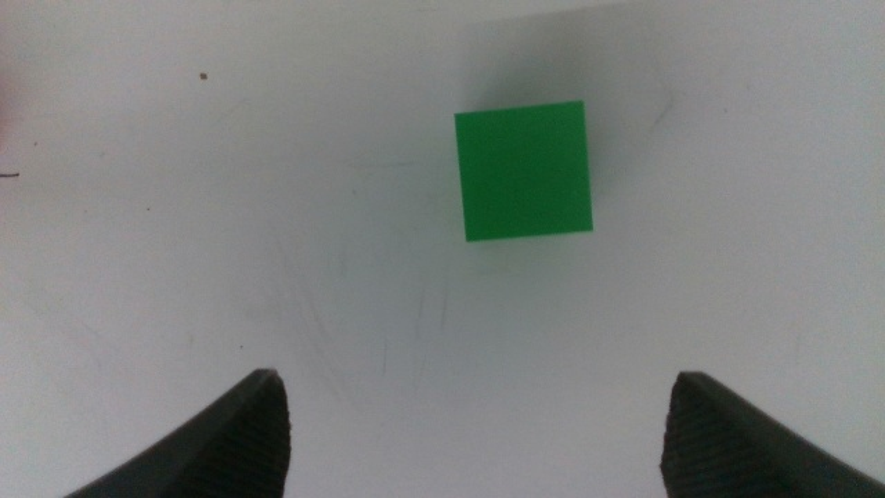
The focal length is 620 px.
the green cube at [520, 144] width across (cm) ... 5
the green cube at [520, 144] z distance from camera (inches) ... 9
